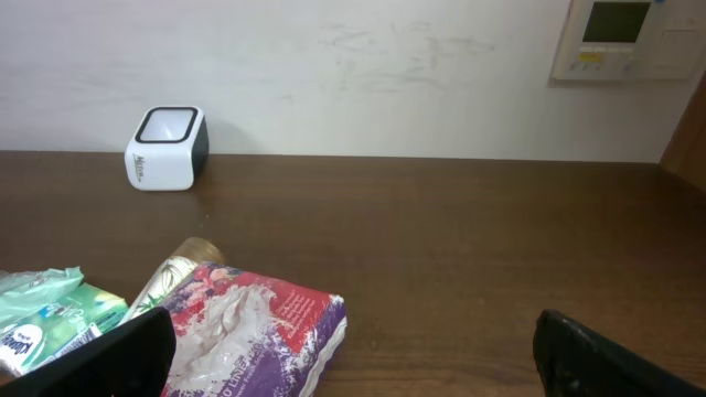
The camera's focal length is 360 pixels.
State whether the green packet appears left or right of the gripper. The side of the gripper that the green packet is on is the left.
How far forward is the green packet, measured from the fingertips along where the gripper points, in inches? The axial distance from the jaws to the green packet is 5.4 inches.
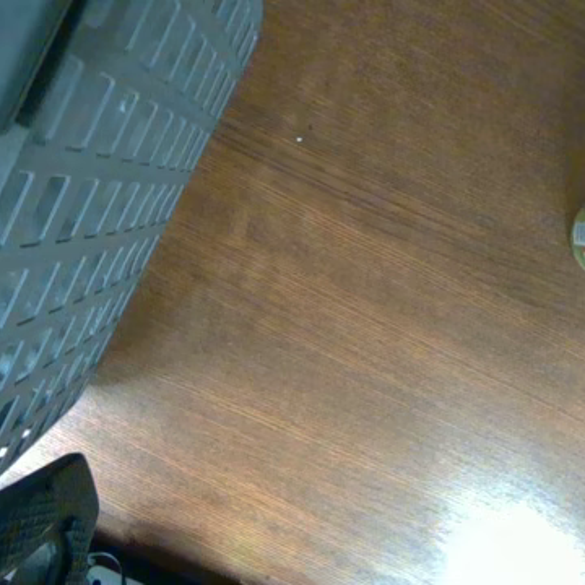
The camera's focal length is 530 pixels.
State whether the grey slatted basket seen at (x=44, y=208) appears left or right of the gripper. The side of the gripper that the grey slatted basket is on is the left.
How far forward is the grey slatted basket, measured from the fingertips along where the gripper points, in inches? The axial distance from the jaws to the grey slatted basket is 4.2 inches.
